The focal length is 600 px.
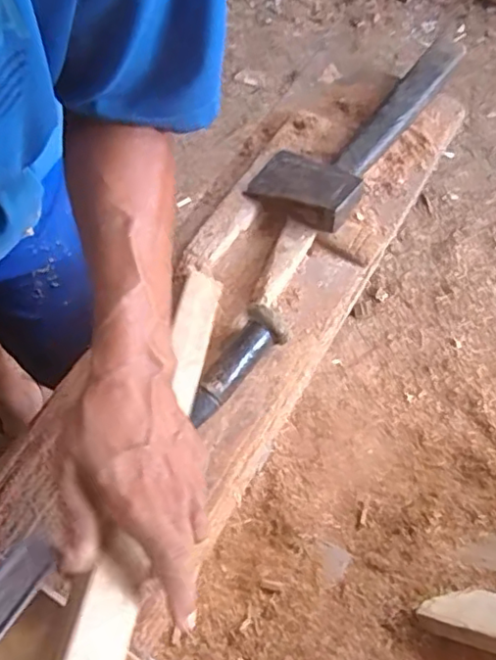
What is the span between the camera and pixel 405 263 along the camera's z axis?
147.0 cm

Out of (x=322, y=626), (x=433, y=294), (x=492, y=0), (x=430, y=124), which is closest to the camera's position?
(x=430, y=124)

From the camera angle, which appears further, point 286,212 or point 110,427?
point 286,212

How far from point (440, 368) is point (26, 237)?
3.254 feet

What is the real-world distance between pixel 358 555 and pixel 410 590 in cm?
11.5

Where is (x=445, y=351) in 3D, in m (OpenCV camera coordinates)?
(0.444, 0.049, 1.361)

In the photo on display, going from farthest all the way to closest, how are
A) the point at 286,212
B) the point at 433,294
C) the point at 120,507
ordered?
1. the point at 433,294
2. the point at 286,212
3. the point at 120,507

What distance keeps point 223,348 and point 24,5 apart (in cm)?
35.3

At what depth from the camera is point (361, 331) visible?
1.379m

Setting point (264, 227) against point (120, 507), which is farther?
point (264, 227)

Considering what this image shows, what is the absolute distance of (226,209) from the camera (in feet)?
2.164

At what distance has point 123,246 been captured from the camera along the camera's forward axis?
41.0cm

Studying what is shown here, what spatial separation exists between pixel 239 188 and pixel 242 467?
306mm

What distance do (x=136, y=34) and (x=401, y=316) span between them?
45.12 inches

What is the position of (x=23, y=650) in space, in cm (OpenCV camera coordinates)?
(-15.4, 21.9, 40.1)

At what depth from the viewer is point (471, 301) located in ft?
4.671

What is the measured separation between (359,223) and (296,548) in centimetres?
64.5

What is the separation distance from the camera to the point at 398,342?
4.500ft

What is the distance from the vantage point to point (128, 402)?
0.387 m

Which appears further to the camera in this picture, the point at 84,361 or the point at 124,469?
the point at 84,361

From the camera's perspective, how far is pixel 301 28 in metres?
1.793

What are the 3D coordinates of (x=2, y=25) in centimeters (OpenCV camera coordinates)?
(-11.8, -14.5, 29.8)

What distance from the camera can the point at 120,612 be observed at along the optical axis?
1.185 feet
